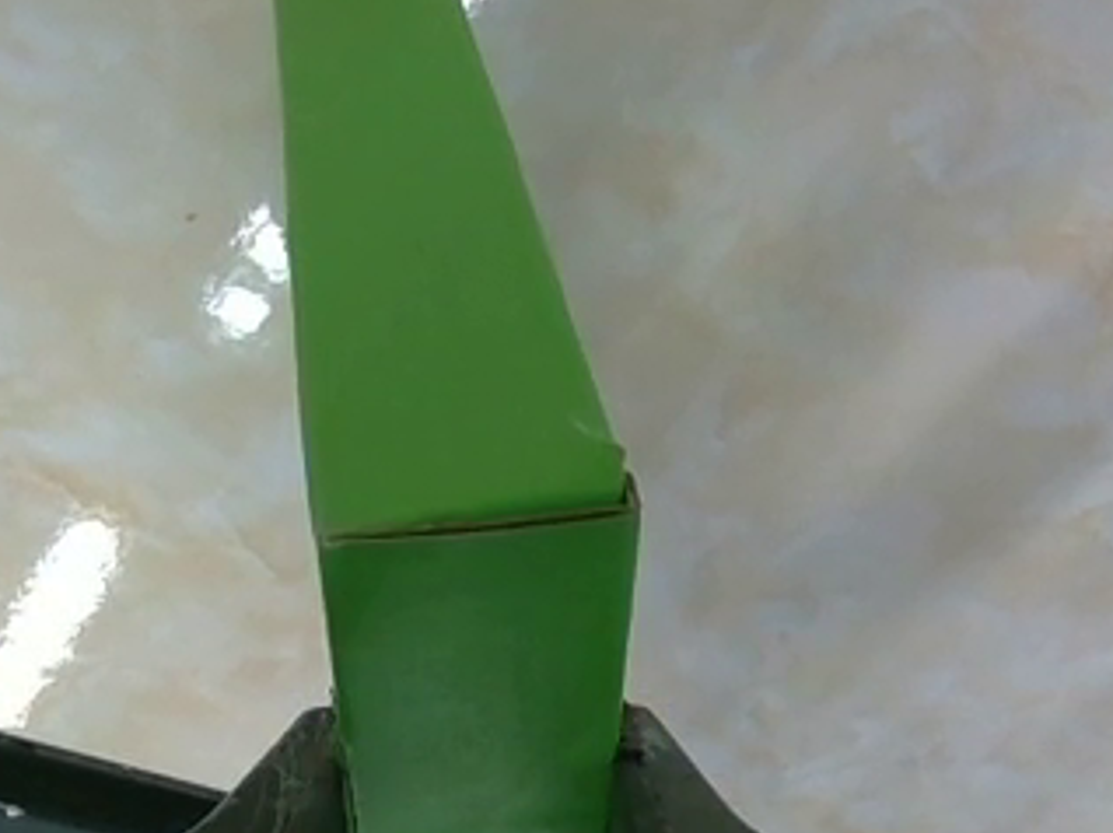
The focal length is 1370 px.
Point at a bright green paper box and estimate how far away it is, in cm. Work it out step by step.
Position in the image: (463, 460)
Endpoints: (317, 531), (633, 491)
Apparent size = sqrt((633 - 317)^2 + (531 - 491)^2) = 319 px
Actual size ≈ 2.5 cm
Depth = focal length * actual size / apparent size = 1370 * 2.5 / 319 = 10.7 cm
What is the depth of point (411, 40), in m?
0.166
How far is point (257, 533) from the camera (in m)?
0.265
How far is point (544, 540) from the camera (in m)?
0.106
